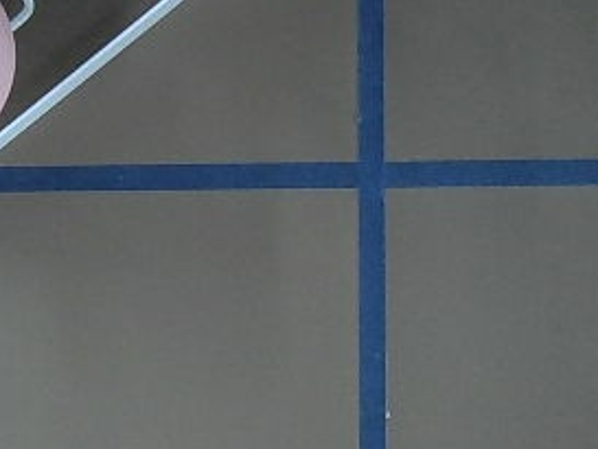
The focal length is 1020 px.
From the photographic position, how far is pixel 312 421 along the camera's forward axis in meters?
0.38

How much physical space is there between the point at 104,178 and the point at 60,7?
67mm

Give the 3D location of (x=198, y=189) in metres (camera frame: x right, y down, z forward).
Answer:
(-0.038, -0.013, 0.383)

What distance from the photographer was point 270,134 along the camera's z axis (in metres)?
0.39

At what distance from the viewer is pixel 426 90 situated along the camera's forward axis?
1.281ft

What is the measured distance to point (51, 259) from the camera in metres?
0.38

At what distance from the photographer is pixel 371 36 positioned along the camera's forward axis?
39.0 centimetres

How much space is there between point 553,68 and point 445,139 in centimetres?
4.7

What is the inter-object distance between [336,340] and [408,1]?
12.9 cm

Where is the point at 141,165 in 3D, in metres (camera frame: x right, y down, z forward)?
(-0.059, -0.022, 0.383)

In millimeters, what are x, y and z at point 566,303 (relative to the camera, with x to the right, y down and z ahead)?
(98, 30, 388)

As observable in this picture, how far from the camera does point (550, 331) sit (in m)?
0.39

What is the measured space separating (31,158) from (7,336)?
68 millimetres

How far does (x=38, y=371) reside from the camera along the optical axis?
376mm

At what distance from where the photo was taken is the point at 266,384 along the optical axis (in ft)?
1.25

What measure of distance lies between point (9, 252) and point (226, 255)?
0.08 metres

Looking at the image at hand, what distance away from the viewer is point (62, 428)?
375 mm

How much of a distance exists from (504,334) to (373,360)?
49 mm
